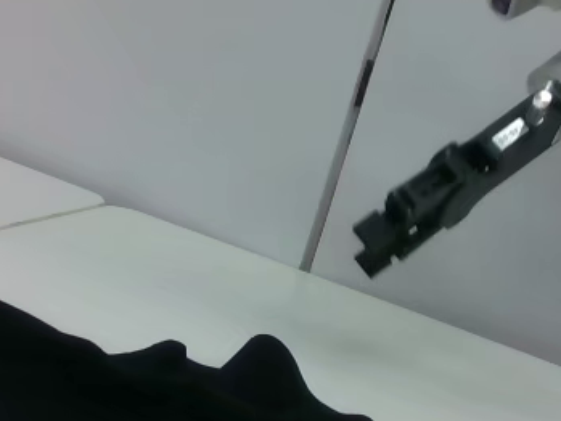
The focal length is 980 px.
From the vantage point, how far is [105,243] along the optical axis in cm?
81.1

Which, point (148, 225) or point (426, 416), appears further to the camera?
point (148, 225)

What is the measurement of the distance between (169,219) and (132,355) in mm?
392

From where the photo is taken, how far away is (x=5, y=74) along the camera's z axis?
978 millimetres

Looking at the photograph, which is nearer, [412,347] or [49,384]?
[49,384]

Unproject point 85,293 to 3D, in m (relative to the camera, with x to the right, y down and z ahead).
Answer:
(-0.137, 0.058, 0.682)

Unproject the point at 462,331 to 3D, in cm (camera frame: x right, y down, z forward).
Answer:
(16.0, 10.7, 86.4)

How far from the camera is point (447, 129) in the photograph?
868mm

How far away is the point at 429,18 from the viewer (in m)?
0.86

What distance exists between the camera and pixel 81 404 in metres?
0.50

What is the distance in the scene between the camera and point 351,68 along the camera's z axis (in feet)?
2.90

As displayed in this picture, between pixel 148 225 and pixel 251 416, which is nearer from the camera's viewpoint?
pixel 251 416

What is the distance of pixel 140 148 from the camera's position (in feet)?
3.11

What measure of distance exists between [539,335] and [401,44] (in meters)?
0.28

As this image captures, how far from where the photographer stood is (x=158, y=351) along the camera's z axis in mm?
587

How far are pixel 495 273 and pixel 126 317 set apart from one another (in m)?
0.36

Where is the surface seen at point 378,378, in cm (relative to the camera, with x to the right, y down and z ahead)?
(6.9, 11.8, 68.5)

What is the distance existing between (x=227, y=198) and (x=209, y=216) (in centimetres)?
2.5

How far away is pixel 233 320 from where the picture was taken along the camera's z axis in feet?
2.35

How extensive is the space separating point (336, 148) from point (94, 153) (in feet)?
0.80

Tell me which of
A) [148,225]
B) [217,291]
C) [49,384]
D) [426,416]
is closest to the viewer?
[49,384]

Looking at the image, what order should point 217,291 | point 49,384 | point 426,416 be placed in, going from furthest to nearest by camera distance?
point 217,291
point 426,416
point 49,384

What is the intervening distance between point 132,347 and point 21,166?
42.1 centimetres
